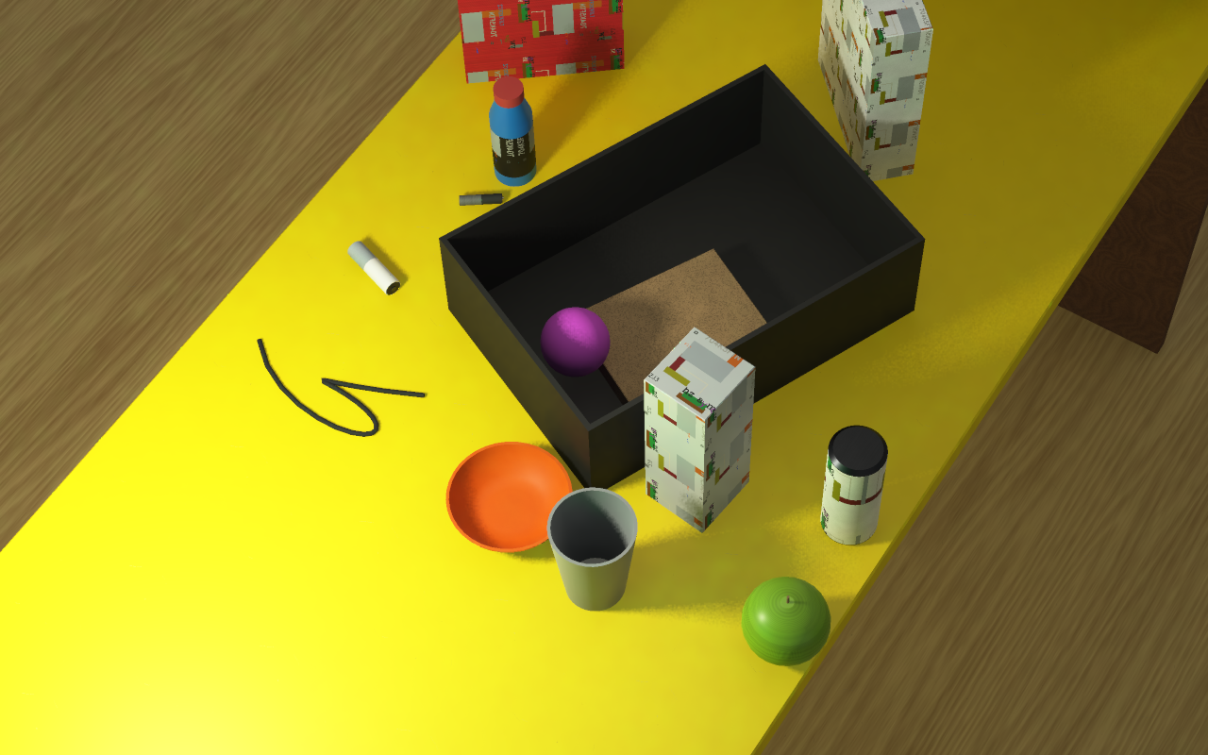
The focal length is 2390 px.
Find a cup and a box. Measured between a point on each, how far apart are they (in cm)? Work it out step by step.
Cup: pixel (593, 540), depth ≈ 219.2 cm
Box: pixel (698, 428), depth ≈ 208.1 cm
Difference across the image ≈ 13.9 cm
Depth difference = 219.2 - 208.1 = 11.1 cm
Straight-line distance = sqrt(difference across the image^2 + depth difference^2) = sqrt(13.9^2 + 11.1^2) = 17.8 cm
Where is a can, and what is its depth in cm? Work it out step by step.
Position in the image: (853, 484)
Opposite edges: (825, 482), (882, 488)
Size in the image = sqrt((882 - 825)^2 + (488 - 482)^2) = 57 px
Physical size ≈ 5.1 cm
Distance = focal length * physical size / size in the image = 2390 * 5.1 / 57 = 213.8 cm
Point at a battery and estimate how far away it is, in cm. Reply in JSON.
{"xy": [374, 268], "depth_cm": 238.1}
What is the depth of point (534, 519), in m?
2.238
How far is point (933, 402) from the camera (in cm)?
230.2
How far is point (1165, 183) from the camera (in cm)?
291.4
